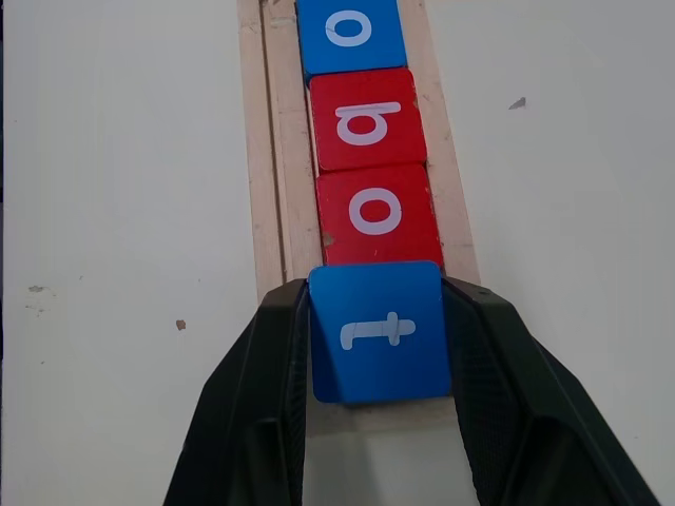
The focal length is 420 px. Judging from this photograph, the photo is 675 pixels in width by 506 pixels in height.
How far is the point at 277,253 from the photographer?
12.0 centimetres

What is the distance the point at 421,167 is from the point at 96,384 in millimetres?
112

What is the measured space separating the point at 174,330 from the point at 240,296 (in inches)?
0.84

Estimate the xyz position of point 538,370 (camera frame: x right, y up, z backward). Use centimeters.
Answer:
(3.2, -1.8, -6.4)

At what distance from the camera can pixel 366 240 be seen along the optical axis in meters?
0.11

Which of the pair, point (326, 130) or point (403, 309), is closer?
point (403, 309)

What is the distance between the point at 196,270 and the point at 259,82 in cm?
6.1

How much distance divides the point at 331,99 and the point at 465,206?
0.05 meters

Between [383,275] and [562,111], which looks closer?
[383,275]

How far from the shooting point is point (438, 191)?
0.405ft

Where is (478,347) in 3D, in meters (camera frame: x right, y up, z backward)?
(0.026, -0.017, -0.074)

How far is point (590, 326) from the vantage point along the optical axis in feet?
0.39

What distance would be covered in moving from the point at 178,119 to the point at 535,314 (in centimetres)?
12.5

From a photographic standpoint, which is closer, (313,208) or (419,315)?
(419,315)

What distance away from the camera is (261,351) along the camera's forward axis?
6.9cm

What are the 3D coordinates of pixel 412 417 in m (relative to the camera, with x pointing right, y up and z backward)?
(0.022, -0.044, -0.111)

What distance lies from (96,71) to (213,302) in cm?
8.8

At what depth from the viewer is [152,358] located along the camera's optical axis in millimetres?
119

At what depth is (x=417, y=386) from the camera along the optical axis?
0.301ft

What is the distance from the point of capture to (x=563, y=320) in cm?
12.0

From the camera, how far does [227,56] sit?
0.14m
